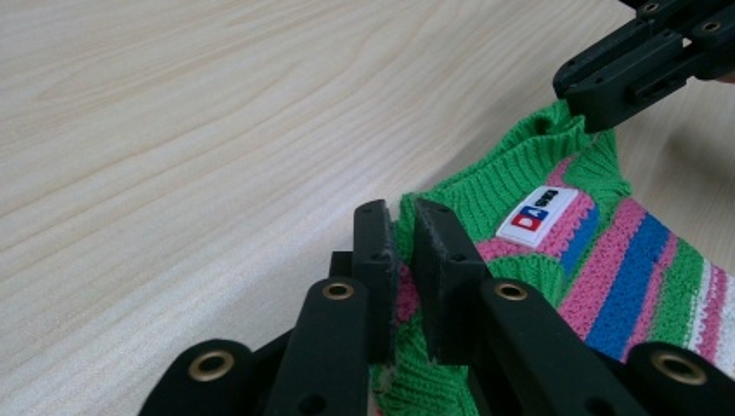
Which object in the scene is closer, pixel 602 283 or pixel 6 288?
pixel 6 288

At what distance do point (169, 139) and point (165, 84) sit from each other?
36mm

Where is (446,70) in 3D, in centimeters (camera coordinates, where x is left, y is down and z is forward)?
(-4.9, -8.6, 23.3)

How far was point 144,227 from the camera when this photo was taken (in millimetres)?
144

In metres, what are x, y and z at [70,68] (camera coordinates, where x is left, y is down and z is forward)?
(0.142, -0.067, 0.178)

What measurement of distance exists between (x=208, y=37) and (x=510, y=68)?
0.611 ft

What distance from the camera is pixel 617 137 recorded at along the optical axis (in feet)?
0.747

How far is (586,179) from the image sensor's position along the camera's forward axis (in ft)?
0.564

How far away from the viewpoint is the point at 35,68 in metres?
0.174

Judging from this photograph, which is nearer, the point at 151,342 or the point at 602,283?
the point at 151,342

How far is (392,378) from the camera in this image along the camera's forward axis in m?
0.095

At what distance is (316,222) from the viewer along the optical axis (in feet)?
0.521

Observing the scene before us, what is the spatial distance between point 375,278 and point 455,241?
0.020 m

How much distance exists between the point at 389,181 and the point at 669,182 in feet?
0.551

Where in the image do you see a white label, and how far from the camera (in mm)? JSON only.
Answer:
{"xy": [539, 212], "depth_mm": 116}

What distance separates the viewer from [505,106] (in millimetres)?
224

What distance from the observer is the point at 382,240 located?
0.087 metres

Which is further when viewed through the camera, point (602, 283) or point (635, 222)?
point (635, 222)
